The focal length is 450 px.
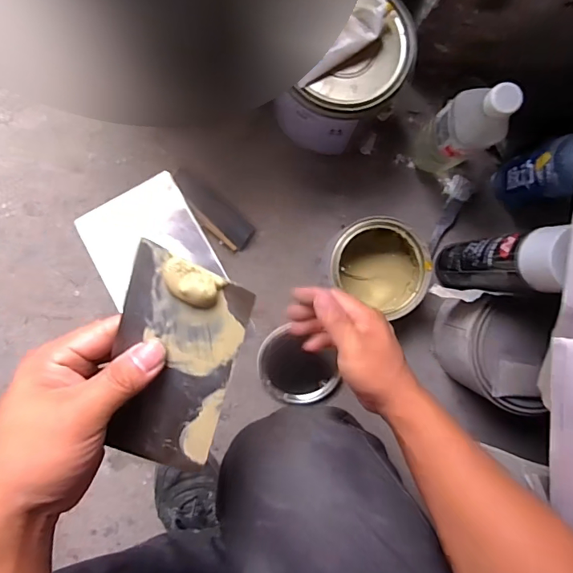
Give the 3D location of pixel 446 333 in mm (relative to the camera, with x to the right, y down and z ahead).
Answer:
(223, 65, 631)

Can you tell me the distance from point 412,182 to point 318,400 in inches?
13.86

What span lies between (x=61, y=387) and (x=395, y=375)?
0.252m

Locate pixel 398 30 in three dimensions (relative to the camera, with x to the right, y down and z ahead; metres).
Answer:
(0.126, -0.288, 0.509)

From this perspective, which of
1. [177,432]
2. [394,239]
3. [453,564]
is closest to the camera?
[177,432]

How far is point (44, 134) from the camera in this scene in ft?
2.143

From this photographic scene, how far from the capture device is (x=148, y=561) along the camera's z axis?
47.4 cm

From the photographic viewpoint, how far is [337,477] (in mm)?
372

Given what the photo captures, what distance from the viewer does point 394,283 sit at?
660mm

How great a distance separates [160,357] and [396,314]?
38.7 cm

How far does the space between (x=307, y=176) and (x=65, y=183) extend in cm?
34.6

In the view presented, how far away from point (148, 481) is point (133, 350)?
0.485 metres

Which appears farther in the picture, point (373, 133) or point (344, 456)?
point (373, 133)

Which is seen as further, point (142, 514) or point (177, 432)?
point (142, 514)

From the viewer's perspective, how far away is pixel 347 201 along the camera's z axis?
0.671 m

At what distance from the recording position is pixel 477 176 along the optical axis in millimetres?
691

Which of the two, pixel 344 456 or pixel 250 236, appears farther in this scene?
pixel 250 236

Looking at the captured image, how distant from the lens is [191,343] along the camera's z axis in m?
0.272

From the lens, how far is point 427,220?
679mm

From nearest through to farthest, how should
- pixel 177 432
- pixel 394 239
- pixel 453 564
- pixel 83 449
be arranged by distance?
pixel 83 449, pixel 177 432, pixel 453 564, pixel 394 239

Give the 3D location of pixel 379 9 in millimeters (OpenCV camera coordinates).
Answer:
(100, -296, 483)

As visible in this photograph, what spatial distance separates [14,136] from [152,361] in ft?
1.838

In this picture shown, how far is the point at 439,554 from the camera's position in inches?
14.33
